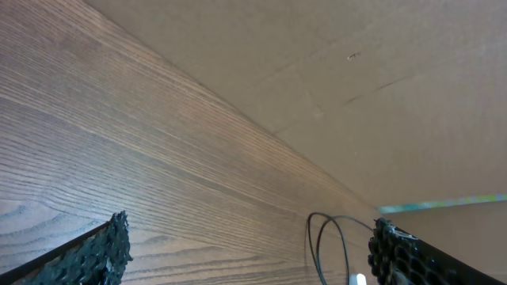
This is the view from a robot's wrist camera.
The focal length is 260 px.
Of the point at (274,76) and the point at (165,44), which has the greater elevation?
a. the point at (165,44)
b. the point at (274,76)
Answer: b. the point at (274,76)
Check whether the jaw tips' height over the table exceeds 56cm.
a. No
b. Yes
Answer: a. No
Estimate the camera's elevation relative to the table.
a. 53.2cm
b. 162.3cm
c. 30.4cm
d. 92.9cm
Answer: c. 30.4cm
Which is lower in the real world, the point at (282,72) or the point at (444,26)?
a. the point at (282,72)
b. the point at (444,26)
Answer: a. the point at (282,72)
